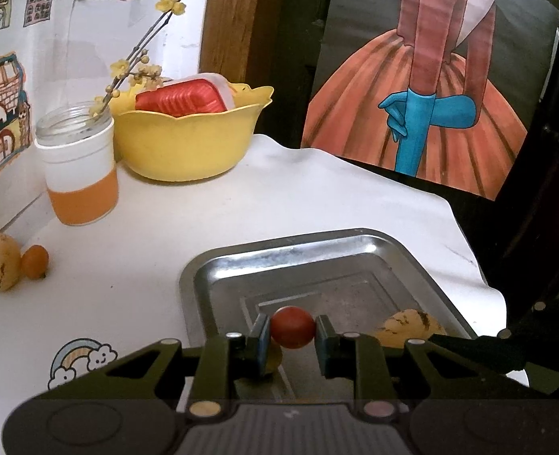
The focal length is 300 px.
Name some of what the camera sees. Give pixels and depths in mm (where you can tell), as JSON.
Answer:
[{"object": "small orange fruit", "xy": [35, 261]}, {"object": "small red fruit", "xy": [292, 327], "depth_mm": 149}, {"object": "orange-banded jar", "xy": [79, 173], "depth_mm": 224}, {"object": "metal tray", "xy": [290, 243], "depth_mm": 259}, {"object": "yellow bowl", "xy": [185, 145], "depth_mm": 285}]

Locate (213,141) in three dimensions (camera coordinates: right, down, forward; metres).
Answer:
(-0.068, -0.090, 0.295)

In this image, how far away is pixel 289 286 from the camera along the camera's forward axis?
0.777 ft

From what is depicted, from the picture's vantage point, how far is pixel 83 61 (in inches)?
9.71

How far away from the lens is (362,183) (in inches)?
16.40

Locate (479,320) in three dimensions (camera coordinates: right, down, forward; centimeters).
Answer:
(19.0, 8.5, 22.6)

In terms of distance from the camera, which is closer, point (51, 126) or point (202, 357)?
point (202, 357)

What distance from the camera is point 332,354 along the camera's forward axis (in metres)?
0.10

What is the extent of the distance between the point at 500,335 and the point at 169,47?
1.808ft

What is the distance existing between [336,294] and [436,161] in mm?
623

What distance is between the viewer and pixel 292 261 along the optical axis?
0.840 ft

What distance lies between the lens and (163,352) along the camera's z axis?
8.7 centimetres

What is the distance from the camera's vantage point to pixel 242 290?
226mm

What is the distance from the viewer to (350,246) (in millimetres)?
276

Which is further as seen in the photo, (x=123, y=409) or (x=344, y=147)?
(x=344, y=147)

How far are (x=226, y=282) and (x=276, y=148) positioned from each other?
29.0 centimetres

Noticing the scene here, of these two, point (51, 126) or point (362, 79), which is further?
point (362, 79)

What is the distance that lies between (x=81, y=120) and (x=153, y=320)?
19.8 centimetres
